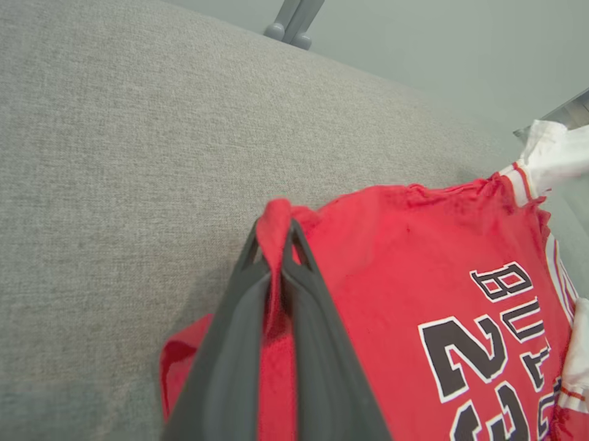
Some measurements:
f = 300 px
further back: the spot at [564, 157] or the spot at [211, 108]: The spot at [564, 157].
sensor-to-spot at [369, 61] distance: 681 mm.
d(the spot at [79, 171], the spot at [270, 82]): 158 mm.
distance from camera to the spot at [79, 171]: 123 mm.
Euclidean the spot at [369, 61]–the spot at [552, 318]: 610 mm.
the spot at [564, 157] to the spot at [464, 246] dist: 119 mm.
